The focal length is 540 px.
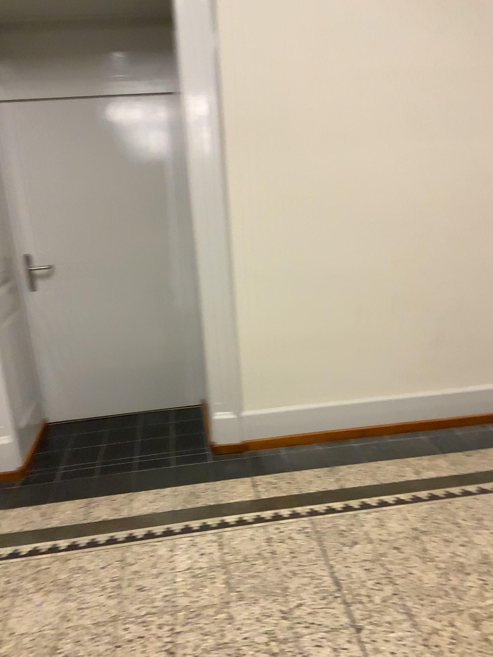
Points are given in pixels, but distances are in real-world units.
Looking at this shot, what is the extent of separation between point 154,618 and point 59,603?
39cm

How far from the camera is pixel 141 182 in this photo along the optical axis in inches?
129

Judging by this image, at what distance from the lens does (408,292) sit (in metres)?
3.00

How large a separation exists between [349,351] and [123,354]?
4.80 ft

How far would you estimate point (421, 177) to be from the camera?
283 cm

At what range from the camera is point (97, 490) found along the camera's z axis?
2.73 m

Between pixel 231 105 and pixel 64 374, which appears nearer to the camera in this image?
pixel 231 105

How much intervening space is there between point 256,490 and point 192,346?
97cm

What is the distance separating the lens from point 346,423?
10.3 feet

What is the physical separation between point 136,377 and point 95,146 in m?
1.46

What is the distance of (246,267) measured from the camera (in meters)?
2.84

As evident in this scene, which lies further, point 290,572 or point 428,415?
point 428,415

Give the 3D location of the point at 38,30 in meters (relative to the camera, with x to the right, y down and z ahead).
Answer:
(-1.12, -1.58, 2.95)

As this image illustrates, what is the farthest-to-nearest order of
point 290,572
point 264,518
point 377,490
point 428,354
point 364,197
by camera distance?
point 428,354
point 364,197
point 377,490
point 264,518
point 290,572

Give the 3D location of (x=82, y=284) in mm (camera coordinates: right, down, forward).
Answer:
(-1017, -227, 3387)

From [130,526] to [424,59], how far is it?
262cm

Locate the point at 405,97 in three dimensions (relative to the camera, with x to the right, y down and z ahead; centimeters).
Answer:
(80, -112, 272)

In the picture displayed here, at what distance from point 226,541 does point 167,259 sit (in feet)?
5.78

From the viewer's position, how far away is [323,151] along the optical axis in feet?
8.97

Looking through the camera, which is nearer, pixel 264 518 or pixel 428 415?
pixel 264 518

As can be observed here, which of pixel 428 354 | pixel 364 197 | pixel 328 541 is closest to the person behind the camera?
pixel 328 541

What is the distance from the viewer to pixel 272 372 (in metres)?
3.00

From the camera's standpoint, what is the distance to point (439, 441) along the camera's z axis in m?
3.01
